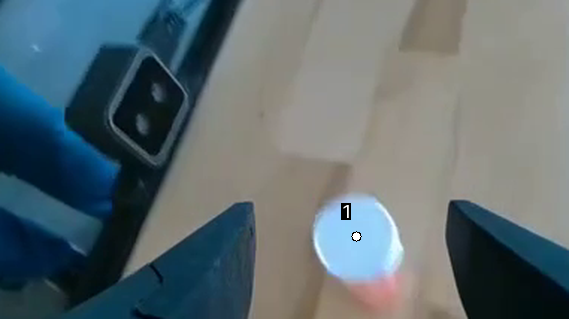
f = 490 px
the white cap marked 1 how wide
1.0 inches, roughly.

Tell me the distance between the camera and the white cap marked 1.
Approximately 6.0 inches.

